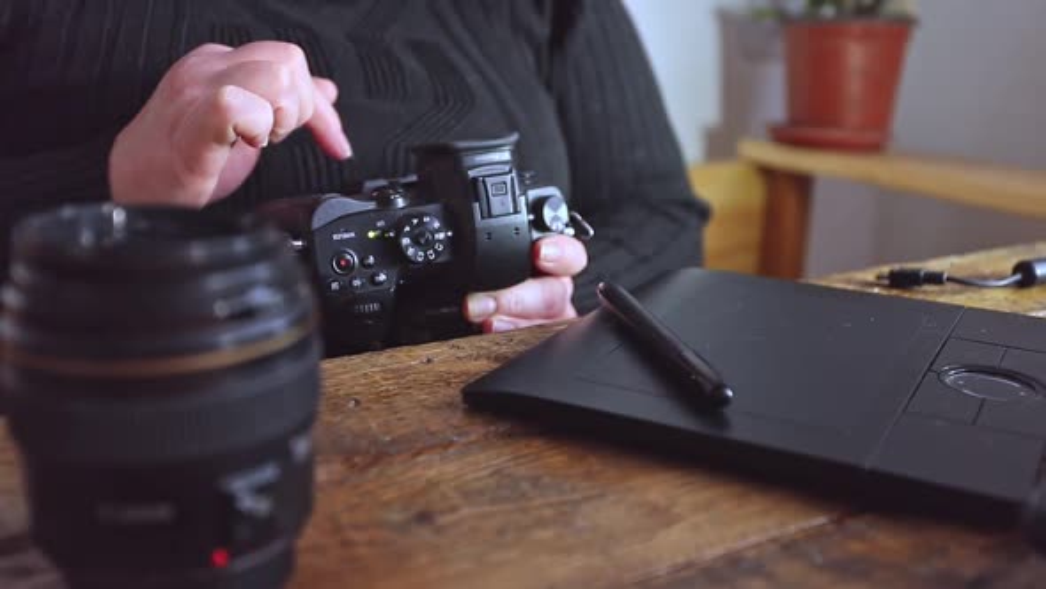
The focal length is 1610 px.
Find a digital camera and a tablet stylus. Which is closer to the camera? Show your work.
Digital camera: at (424, 243), depth ≈ 82.0 cm
Tablet stylus: at (665, 345), depth ≈ 73.0 cm
Compare the depths: 73.0 < 82.0
Closer: tablet stylus
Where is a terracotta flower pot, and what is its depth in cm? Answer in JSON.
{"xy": [843, 82], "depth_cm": 158.8}
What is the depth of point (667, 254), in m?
1.15
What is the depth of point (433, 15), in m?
1.12
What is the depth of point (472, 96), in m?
1.10
